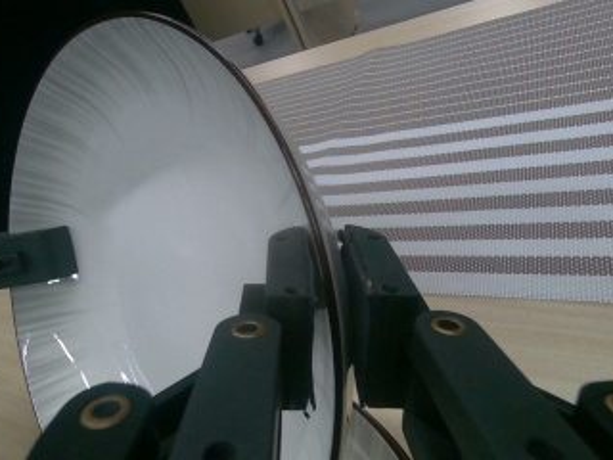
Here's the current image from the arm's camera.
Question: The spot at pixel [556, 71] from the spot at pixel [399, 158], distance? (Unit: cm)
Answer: The distance is about 12.8 cm.

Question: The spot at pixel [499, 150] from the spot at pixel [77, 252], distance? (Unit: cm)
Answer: The distance is about 26.0 cm.

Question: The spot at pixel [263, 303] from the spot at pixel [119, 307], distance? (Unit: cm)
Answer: The distance is about 13.4 cm.

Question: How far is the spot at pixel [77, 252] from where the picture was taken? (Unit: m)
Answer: It's about 0.189 m away.

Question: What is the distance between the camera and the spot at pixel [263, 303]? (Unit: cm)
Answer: Close to 7.9 cm.

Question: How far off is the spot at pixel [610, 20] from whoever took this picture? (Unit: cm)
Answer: The depth is 32.7 cm.

